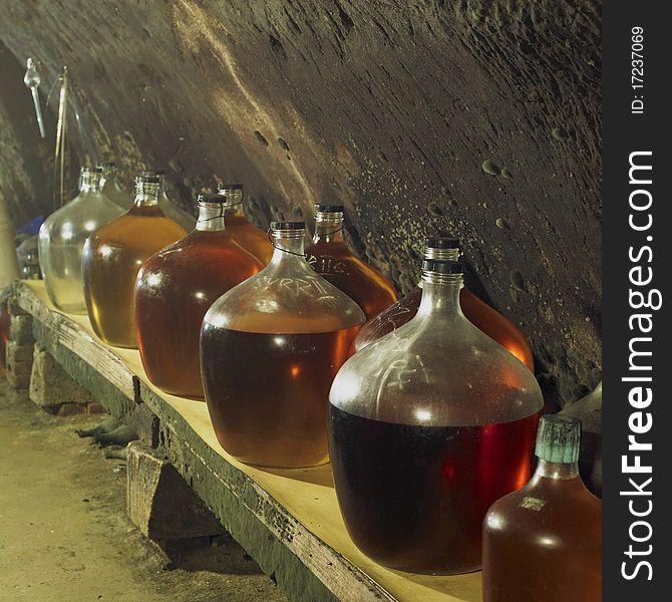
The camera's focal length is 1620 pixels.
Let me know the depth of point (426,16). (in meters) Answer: 2.07
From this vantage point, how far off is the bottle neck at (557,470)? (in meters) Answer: 1.76
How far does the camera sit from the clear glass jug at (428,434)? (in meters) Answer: 1.85
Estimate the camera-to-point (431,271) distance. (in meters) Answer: 1.93
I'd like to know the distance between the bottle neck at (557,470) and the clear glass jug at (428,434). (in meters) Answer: 0.16
